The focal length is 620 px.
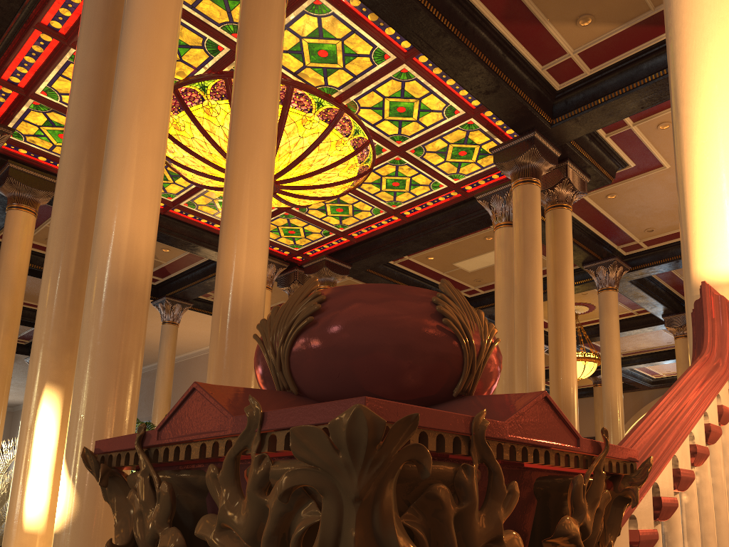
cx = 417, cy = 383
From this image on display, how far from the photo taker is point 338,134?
25.2 ft

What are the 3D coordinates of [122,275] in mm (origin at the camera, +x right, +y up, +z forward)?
(-1704, 628, 3603)

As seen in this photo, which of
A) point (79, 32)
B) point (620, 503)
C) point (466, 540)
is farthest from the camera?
point (79, 32)

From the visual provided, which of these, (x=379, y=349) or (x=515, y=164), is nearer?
(x=379, y=349)

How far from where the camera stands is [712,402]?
66.8 inches

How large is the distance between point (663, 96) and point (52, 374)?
662 centimetres

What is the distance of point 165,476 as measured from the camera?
609 millimetres

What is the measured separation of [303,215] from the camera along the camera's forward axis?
10285 millimetres

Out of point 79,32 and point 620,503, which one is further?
point 79,32

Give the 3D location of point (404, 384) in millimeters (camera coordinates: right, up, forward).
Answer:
(-9, 0, 625)

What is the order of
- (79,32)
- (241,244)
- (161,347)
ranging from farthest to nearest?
(161,347) > (79,32) > (241,244)

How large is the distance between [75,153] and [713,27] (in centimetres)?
407

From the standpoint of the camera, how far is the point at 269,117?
180 inches

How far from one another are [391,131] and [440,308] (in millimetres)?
8055

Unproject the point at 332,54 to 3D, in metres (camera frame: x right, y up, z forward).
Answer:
(-0.92, 3.55, 6.67)

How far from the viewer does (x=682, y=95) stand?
7.51ft

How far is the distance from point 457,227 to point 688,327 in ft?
27.0

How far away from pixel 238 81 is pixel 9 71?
13.9ft

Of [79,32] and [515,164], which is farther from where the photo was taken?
[515,164]

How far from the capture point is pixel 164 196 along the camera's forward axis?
9.73 metres

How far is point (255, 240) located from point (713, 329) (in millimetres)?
3282

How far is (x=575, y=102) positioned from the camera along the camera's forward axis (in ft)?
23.7

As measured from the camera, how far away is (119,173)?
3.71m
